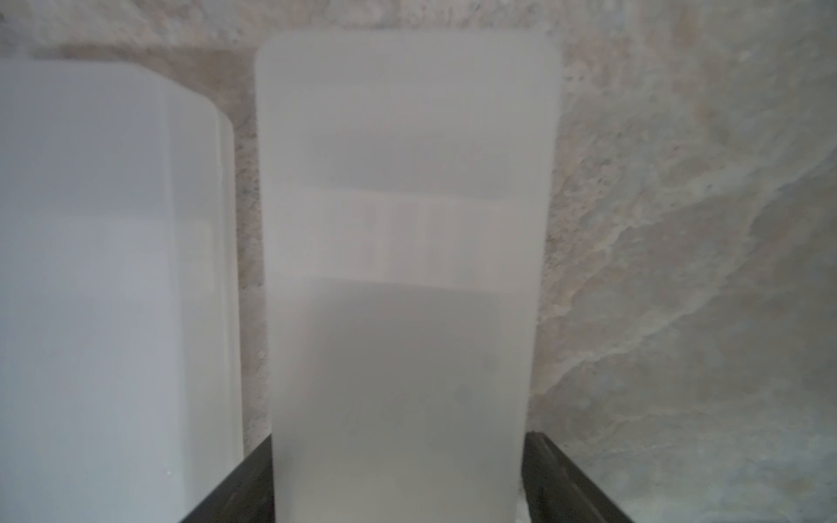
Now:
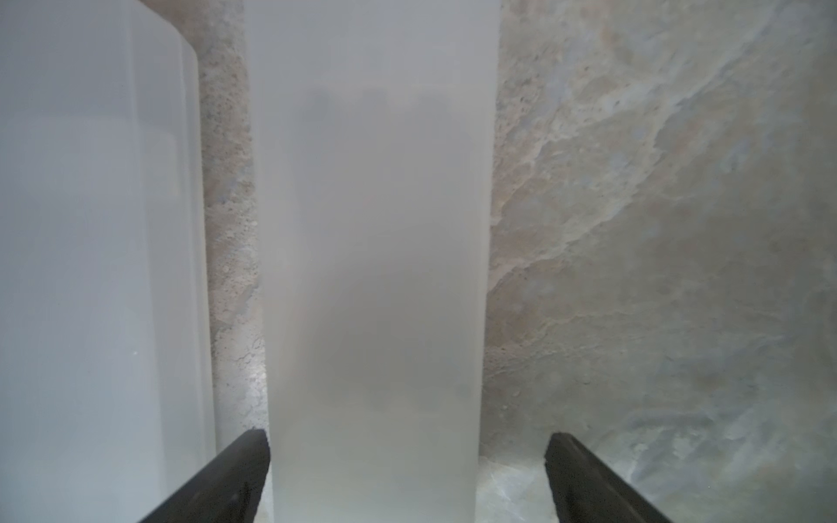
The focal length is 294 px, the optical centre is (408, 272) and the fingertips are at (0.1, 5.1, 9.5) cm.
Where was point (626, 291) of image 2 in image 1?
[706, 389]
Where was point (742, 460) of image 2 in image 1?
out of view
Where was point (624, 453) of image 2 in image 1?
out of view
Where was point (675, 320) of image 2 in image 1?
[760, 421]
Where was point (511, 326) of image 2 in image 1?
[576, 422]
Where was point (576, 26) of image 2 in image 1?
[667, 102]
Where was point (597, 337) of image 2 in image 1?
[671, 436]
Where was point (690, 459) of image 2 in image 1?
out of view
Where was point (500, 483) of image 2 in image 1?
out of view
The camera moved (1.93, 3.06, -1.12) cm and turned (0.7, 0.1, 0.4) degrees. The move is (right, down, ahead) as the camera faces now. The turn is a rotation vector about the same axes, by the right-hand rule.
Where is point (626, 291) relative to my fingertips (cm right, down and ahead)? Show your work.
Same point in image 1: (706, 389)
Lens distortion: small
Corrected for the turn = (706, 389) rotated by (-0.7, -0.1, -0.4) degrees = (707, 391)
Shift in y = 391 - 291 = 100 px
Pixels from centre = 391 - 272 = 119 px
Depth = (focal length * move down - pixels from centre * move ahead) / shift = (294 * 3.06 - 119 * (-1.12)) / 100 = (899.64 - (-133.28)) / 100 = 1032.92 / 100 = 10.3 cm
Right of the camera = (x - centre x) * depth / focal length = (626 - 408) * 10.3 / 294 = 7.6 cm
Down from the camera = (y - centre y) * depth / focal length = (291 - 272) * 10.3 / 294 = 0.7 cm
From the fingertips = (right, down, depth) - fingertips = (7.6, 0.7, 10.3) - (0.1, 5.1, 9.5) = (7.5, -4.4, 0.8) cm
Between the fingers? no
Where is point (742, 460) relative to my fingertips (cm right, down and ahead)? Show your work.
Same point in image 1: out of view, so can't triangulate
Depth ~ 11.7 cm
Right of the camera ~ 13.4 cm
Down from the camera ~ 7.0 cm
From the fingertips = (right, down, depth) - fingertips = (13.4, 7.0, 11.7) - (0.1, 5.1, 9.5) = (13.3, 1.9, 2.2) cm
Between the fingers? no
